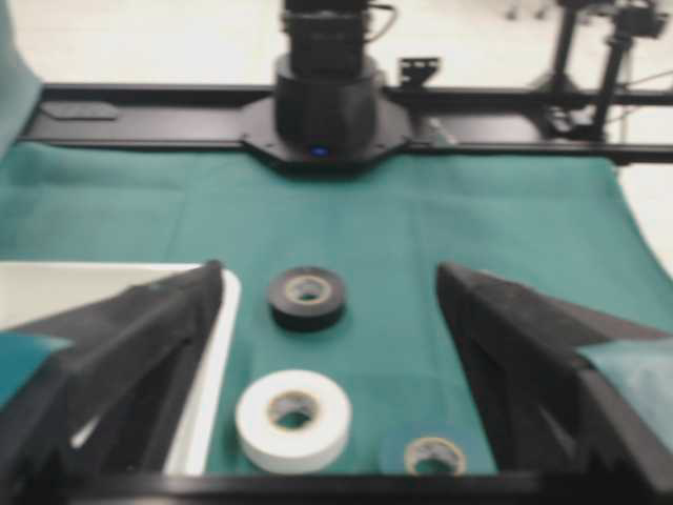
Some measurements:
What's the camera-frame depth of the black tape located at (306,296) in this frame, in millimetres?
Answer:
The black tape located at (306,296) sits about 582 mm away.
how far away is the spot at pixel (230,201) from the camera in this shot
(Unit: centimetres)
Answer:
71.8 cm.
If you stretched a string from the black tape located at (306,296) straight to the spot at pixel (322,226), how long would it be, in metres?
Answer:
roughly 0.118 m
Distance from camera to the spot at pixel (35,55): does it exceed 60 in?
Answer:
Yes.
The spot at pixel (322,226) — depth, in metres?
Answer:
Around 0.680 m.
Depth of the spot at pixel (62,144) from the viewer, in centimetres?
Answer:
The depth is 81.1 cm.
